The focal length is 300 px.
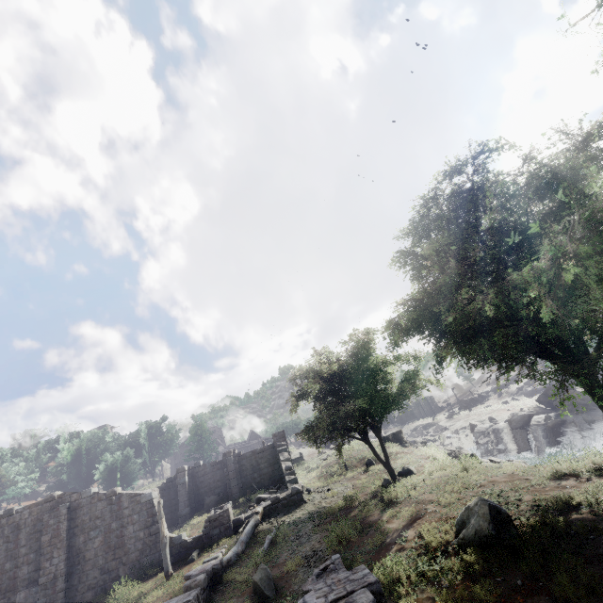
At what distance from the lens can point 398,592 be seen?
839 centimetres

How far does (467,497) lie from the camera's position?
41.9ft

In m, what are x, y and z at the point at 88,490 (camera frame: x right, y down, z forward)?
(-13.67, 12.10, 19.31)

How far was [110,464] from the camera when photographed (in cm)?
4394

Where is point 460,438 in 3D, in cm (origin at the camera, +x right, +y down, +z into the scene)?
(2857, 2467, 5425)

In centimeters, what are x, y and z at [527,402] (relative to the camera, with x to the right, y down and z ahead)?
(4135, 1856, 5525)

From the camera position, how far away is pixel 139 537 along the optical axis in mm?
18344

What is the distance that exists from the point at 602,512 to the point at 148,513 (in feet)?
72.9

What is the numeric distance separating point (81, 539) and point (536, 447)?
153 ft

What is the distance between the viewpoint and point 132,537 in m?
18.3

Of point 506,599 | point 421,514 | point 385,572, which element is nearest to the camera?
point 506,599

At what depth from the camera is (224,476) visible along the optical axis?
2819 cm

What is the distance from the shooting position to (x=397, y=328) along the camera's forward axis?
526 inches

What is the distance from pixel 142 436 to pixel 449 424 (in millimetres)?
61835

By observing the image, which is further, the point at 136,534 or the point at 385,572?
the point at 136,534

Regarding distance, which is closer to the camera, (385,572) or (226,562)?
(385,572)

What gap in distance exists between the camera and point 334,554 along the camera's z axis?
476 inches

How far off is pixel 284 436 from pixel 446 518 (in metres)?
20.4

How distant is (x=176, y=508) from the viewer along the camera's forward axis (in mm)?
26781

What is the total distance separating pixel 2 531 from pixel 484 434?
54671 mm

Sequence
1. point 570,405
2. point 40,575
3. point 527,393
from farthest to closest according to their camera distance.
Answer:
1. point 527,393
2. point 570,405
3. point 40,575

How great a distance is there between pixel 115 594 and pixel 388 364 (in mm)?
18648

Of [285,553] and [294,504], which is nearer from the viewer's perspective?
[285,553]
